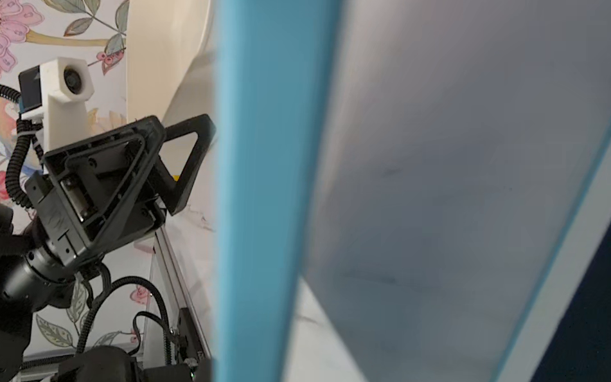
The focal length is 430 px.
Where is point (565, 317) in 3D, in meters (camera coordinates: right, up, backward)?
(0.084, -0.038, -0.169)

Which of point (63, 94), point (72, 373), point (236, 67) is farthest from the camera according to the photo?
point (72, 373)

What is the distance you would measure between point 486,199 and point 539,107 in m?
0.038

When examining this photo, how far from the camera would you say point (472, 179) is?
0.647ft

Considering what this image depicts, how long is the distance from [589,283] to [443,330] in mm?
66

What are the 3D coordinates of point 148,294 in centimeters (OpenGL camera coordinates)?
(-30.0, -18.0, -78.8)

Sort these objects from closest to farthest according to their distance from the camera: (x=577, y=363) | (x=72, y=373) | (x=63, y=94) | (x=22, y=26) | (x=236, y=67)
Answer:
(x=236, y=67)
(x=577, y=363)
(x=63, y=94)
(x=72, y=373)
(x=22, y=26)

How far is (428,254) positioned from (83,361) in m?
0.386

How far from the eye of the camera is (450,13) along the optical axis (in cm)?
20.2

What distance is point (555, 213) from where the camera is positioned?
171 millimetres

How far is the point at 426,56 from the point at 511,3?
0.139ft

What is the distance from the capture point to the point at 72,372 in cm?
42.4

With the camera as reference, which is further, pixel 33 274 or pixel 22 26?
pixel 22 26

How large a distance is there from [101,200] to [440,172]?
18.6 centimetres

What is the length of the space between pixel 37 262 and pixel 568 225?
0.303m

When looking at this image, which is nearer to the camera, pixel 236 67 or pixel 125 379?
pixel 236 67

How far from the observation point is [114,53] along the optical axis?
58.7cm

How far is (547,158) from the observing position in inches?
6.75

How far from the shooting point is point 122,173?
0.876ft

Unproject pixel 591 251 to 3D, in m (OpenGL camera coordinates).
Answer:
(0.089, -0.017, -0.162)

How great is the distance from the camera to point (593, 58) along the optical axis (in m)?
0.158

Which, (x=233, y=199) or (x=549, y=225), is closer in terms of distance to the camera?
(x=233, y=199)

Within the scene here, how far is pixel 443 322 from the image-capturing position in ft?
0.698
